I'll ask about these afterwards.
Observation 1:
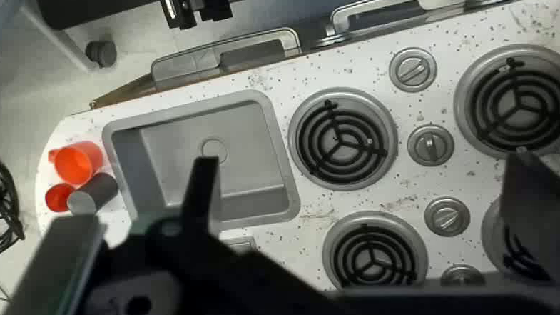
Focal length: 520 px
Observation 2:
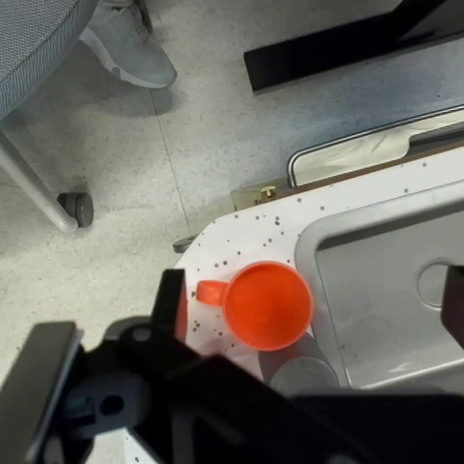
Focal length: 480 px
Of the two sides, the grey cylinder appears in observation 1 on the left.
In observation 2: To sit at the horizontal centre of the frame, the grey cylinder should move left.
